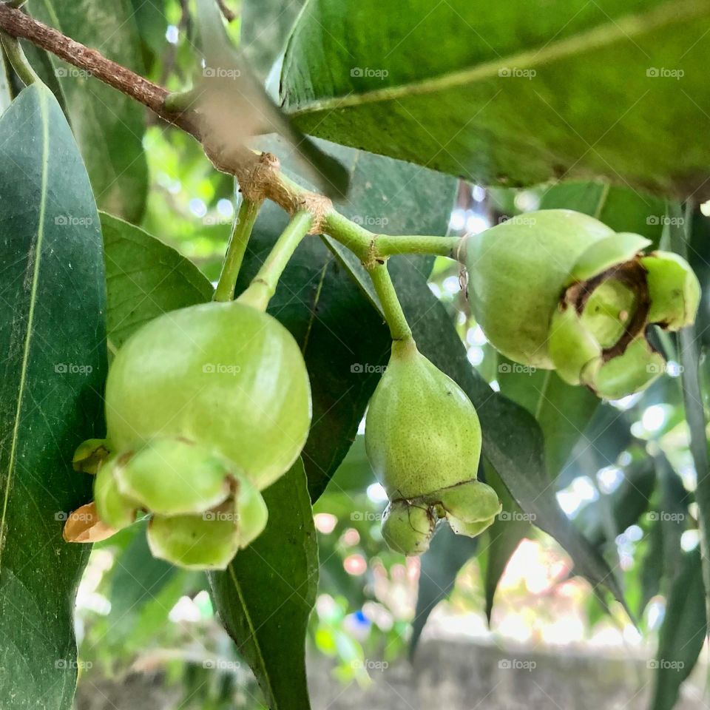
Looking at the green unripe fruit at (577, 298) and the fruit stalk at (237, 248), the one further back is the fruit stalk.
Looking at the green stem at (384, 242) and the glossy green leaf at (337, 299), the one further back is the glossy green leaf.
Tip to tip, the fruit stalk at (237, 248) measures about two centimetres.
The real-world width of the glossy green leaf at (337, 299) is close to four centimetres.
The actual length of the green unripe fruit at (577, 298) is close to three centimetres.
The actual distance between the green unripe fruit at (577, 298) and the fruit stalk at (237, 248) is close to six centimetres.
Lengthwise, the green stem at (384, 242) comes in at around two centimetres.
